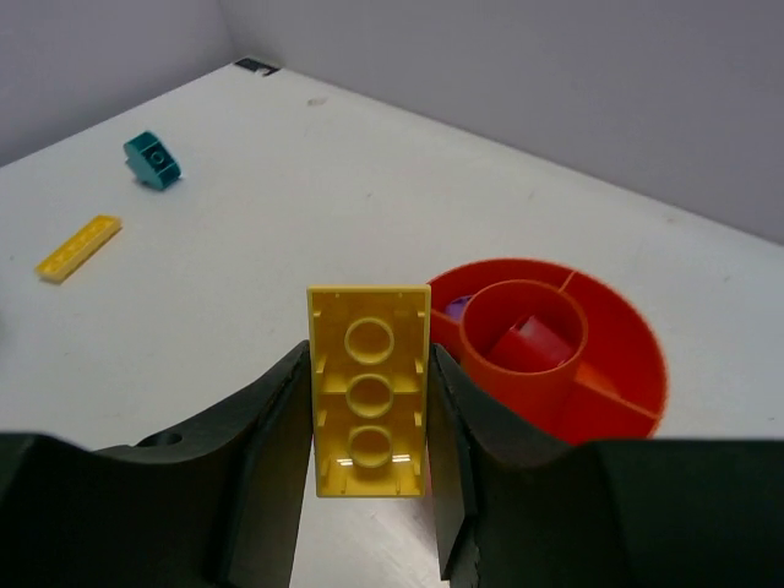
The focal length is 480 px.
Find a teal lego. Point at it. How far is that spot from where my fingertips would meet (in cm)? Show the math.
Where the fingertips would meet: pixel (372, 354), depth ≈ 14.9 cm
Teal lego: pixel (151, 158), depth ≈ 57.2 cm
Ahead = object depth − fingertip depth = 57.2 − 14.9 = 42.3 cm
Right of the fingertips ≈ -28.3 cm
Down from the fingertips ≈ -18.8 cm
Distance = √(ahead² + right² + down²) = √(42.3² + (-28.3)² + (-18.8)²) = 54.3 cm
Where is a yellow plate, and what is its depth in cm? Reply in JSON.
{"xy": [77, 246], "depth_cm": 51.3}
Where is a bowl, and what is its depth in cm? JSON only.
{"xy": [637, 369], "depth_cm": 27.5}
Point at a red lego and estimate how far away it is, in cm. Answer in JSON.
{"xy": [534, 342], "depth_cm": 24.5}
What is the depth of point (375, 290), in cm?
12.8
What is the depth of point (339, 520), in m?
0.303
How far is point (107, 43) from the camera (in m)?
0.753
